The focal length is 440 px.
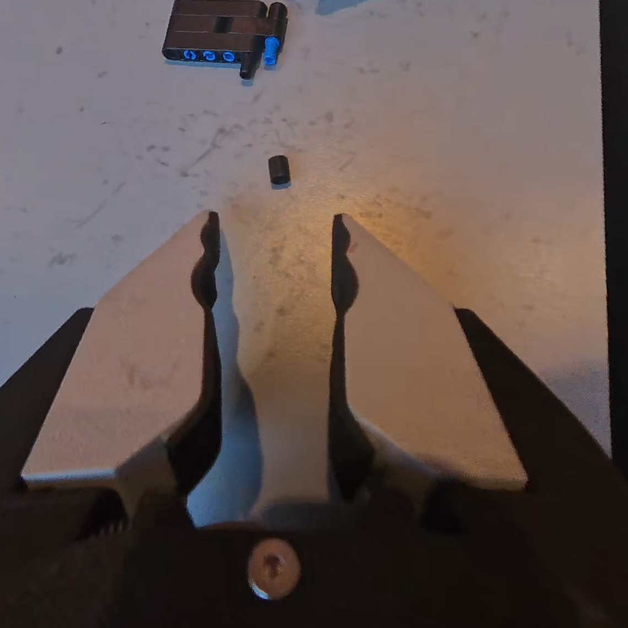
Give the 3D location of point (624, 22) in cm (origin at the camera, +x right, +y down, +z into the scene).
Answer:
(17.3, -16.6, 24.4)

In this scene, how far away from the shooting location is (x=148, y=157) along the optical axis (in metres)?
0.160

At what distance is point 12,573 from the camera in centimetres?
5.4

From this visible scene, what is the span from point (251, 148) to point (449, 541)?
0.462ft

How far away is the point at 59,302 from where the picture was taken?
15.3 cm

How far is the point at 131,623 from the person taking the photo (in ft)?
0.160

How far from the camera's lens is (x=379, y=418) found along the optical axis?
0.244 ft

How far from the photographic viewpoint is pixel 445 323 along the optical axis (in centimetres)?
9.3

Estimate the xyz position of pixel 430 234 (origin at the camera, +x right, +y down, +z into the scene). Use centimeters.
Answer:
(3.9, -2.9, 15.3)

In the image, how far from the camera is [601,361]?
0.479 ft

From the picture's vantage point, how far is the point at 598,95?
0.157 m

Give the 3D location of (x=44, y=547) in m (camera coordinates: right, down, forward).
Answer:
(-0.034, 0.028, 0.057)

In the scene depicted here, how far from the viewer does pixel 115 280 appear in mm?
154
